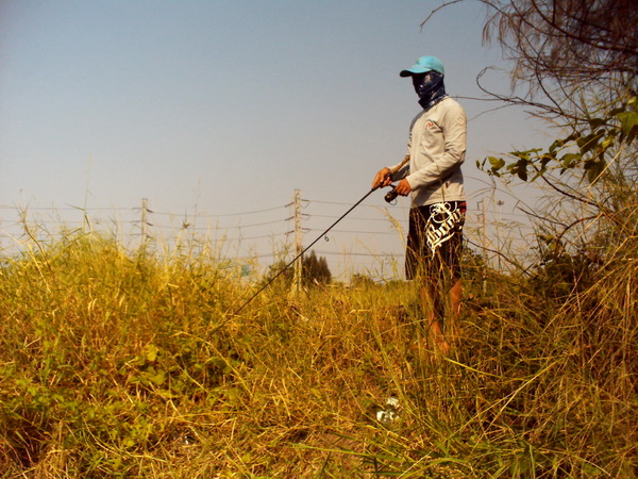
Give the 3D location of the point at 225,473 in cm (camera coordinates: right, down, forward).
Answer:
(-47, 118, 322)

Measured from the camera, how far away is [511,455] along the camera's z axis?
101 inches

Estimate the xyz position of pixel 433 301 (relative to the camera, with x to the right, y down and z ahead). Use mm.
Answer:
(604, 329, 3359)

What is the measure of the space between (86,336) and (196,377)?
0.72m

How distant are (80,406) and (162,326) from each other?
73cm

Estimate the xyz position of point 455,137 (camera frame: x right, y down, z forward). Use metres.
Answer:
(0.85, -0.63, 3.96)

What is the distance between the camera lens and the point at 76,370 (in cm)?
374

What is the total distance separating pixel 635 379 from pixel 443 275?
1.05 m

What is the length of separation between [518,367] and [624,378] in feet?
1.67

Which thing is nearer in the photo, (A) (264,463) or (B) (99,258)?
(A) (264,463)

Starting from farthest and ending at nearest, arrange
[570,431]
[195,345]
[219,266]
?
[219,266] > [195,345] > [570,431]

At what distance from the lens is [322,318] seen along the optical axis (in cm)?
439

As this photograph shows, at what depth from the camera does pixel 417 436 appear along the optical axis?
2.78m

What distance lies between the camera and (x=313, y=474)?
113 inches

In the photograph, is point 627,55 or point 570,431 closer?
point 570,431

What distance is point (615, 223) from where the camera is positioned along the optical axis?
3.10m

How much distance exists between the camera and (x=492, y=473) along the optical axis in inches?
98.6

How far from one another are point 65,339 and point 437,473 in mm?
2508

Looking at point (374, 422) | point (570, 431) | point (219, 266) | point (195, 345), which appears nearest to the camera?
point (570, 431)

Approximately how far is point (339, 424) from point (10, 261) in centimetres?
324

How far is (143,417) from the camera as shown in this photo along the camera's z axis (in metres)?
3.59

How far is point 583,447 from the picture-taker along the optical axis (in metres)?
2.53
